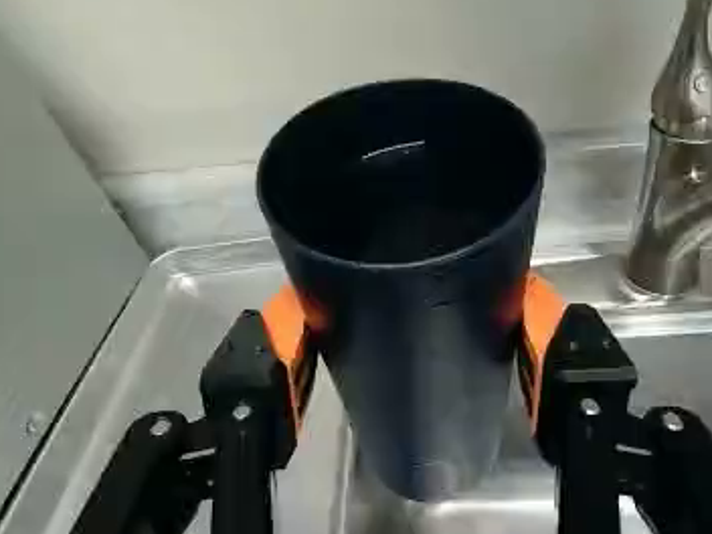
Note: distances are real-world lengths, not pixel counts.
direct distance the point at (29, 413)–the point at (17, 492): 5.2 cm
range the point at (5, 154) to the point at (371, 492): 35.9 cm
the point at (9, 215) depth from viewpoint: 37.6 cm
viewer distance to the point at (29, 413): 39.4 cm
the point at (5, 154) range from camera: 37.0 cm
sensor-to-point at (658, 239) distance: 34.2 cm
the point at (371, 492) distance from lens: 37.1 cm
